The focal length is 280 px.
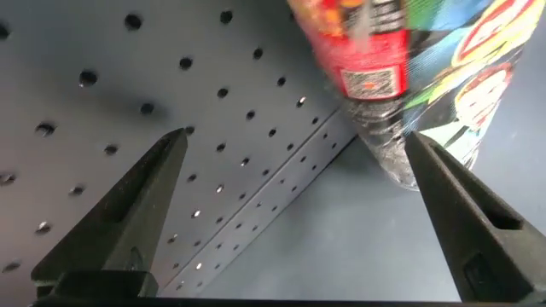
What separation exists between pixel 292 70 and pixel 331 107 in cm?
5.5

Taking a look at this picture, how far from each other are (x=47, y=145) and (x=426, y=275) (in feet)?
0.723

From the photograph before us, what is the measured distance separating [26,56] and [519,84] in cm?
27.5

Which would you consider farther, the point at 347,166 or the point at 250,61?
the point at 347,166

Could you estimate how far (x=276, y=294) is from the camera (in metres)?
0.228

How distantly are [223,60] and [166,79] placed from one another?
2.6 centimetres

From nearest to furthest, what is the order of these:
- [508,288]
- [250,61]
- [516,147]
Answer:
[508,288], [250,61], [516,147]

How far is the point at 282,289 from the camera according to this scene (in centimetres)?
23.0

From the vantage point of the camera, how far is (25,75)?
0.283 feet

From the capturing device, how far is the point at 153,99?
116 millimetres

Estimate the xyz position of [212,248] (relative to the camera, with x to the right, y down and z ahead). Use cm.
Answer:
(-4.9, 7.3, 22.4)

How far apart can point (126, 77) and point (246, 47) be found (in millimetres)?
52

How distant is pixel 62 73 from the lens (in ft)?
0.301

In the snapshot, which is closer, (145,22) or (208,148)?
(145,22)

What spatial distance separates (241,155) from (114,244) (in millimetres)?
107

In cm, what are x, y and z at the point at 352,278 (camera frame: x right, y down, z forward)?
(6.0, 9.0, 20.6)

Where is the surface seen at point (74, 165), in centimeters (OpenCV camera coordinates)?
(-8.2, 0.4, 11.4)

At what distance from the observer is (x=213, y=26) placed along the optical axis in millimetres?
111

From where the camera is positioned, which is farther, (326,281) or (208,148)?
(326,281)

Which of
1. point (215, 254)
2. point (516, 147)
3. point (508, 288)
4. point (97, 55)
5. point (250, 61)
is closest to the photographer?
point (508, 288)

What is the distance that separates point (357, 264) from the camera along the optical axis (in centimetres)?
20.8

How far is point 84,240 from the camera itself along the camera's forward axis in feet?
0.234

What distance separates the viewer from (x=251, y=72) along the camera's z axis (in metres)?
0.137
